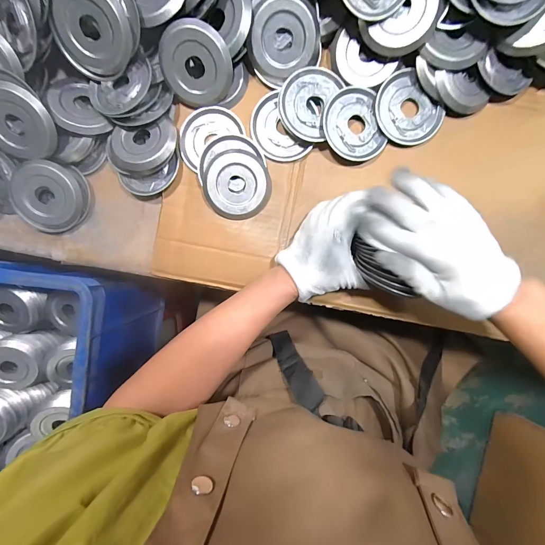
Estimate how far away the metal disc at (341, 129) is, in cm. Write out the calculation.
Edge pixels: (354, 87), (354, 162)
Real span ≈ 9.2 cm
Span in pixels = 162 − 87 = 75 px
Focal length ≈ 300 px
Depth = focal length × real span ÷ span in pixels = 300 × 9.2 ÷ 75 = 36.8 cm
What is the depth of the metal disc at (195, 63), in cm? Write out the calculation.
Edge pixels: (195, 18), (195, 107)
Real span ≈ 10.6 cm
Span in pixels = 107 − 18 = 89 px
Depth = focal length × real span ÷ span in pixels = 300 × 10.6 ÷ 89 = 35.7 cm
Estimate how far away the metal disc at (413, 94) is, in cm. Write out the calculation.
Edge pixels: (384, 82), (427, 140)
Real span ≈ 8.9 cm
Span in pixels = √((427 − 384)² + (140 − 82)²) = 72 px
Depth = focal length × real span ÷ span in pixels = 300 × 8.9 ÷ 72 = 37.1 cm
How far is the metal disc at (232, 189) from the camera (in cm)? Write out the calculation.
Edge pixels: (236, 149), (237, 220)
Real span ≈ 9.1 cm
Span in pixels = √((237 − 236)² + (220 − 149)²) = 71 px
Depth = focal length × real span ÷ span in pixels = 300 × 9.1 ÷ 71 = 38.5 cm
